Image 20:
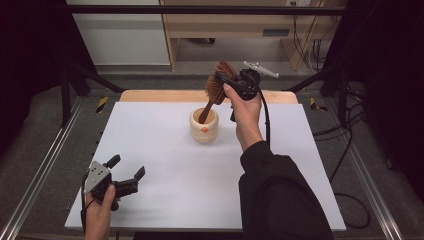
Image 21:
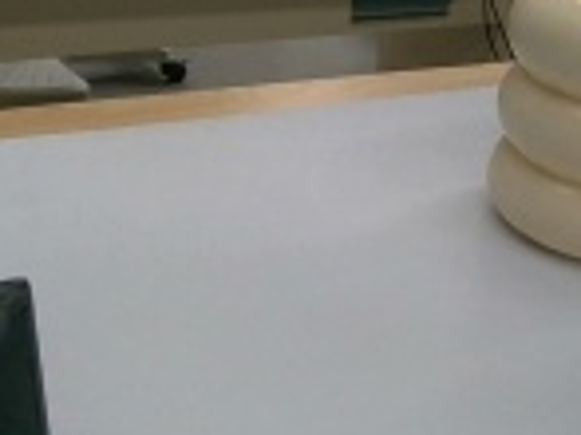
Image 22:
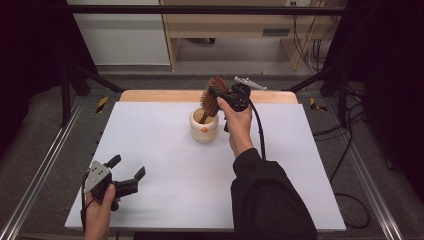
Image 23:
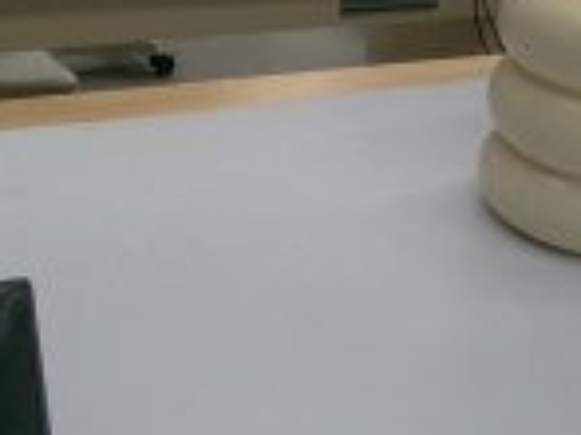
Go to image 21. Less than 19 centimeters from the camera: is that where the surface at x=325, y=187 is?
Nope.
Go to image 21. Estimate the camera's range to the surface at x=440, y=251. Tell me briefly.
Roughly 34 centimeters.
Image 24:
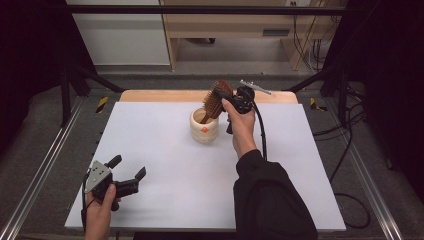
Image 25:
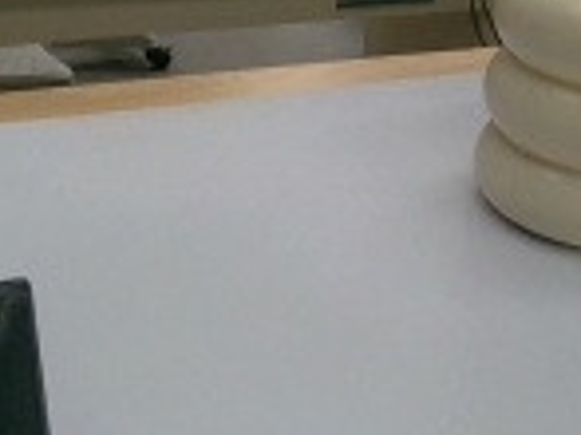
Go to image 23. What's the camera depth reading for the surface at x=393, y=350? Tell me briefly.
About 27 centimeters.
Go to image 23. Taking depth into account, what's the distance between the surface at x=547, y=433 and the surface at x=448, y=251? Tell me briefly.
About 10 centimeters apart.
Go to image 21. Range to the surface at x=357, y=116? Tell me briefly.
Looks like 46 centimeters.
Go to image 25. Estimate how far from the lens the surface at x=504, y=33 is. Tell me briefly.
Roughly 32 centimeters from the viewpoint.
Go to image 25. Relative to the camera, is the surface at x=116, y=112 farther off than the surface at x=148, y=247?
Yep.
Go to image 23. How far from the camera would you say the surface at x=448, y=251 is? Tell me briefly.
Its depth is about 33 centimeters.
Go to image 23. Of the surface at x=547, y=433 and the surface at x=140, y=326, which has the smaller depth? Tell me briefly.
The surface at x=547, y=433 is nearer the lens.
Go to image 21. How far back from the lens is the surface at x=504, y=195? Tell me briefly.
Approximately 35 centimeters.
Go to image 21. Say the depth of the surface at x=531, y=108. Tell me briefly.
It's about 32 centimeters away.
